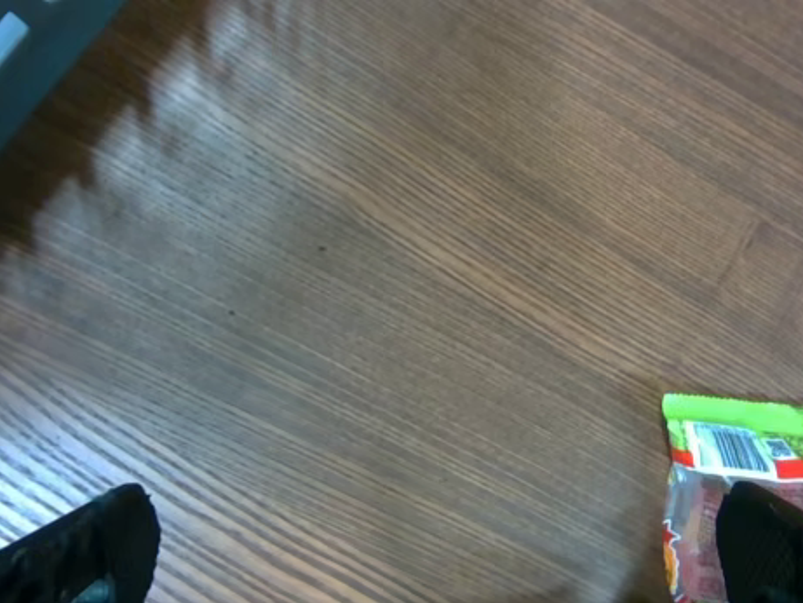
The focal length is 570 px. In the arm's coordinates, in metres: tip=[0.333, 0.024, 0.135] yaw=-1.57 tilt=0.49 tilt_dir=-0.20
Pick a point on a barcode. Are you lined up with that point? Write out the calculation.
Barcode: pixel (727, 443)
Going straight down, the gripper lands at: (401, 402)
Error right in the picture ≈ 0.147 m
Error up in the picture ≈ -0.019 m
Picture right, in the arm's axes = (cos(yaw), sin(yaw)) = (cos(-1.57), sin(-1.57)) = (0.001, -1.000)
Picture up, in the arm's axes = (-sin(yaw), cos(yaw)) = (1.000, 0.001)
Move = error right * picture right + error up * picture up = 0.147 * (0.001, -1.000) + (-0.019) * (1.000, 0.001) = (-0.019, -0.147) m
Target = tip + move = (0.333, 0.024) + (-0.019, -0.147) = (0.314, -0.123) m
Length of the move = sqrt((-0.019)^2 + (-0.147)^2) = 0.148 m
Lined up (within 0.02 m)? 0.148 >= 0.02, so no
